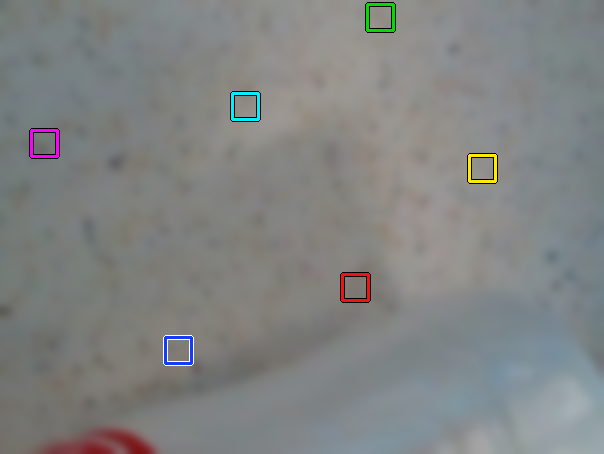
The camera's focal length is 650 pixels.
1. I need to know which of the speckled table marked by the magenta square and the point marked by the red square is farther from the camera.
The point marked by the red square
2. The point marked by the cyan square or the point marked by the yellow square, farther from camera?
The point marked by the yellow square
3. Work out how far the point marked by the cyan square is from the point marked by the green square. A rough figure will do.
Approx. 5 centimeters
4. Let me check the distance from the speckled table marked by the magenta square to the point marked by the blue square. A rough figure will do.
Approx. 6 centimeters
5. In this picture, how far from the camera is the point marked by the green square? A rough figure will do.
Approx. 20 centimeters
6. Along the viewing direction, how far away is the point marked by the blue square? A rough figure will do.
Approx. 15 centimeters
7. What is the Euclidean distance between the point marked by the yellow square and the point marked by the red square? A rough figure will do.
Approx. 6 centimeters
